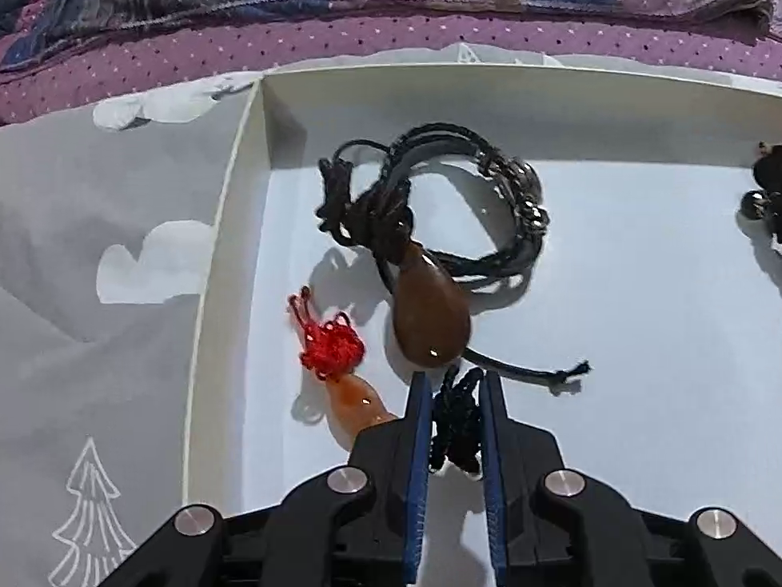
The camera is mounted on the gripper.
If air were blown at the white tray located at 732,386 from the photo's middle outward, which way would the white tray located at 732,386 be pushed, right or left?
right
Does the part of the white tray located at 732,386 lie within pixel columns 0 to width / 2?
no
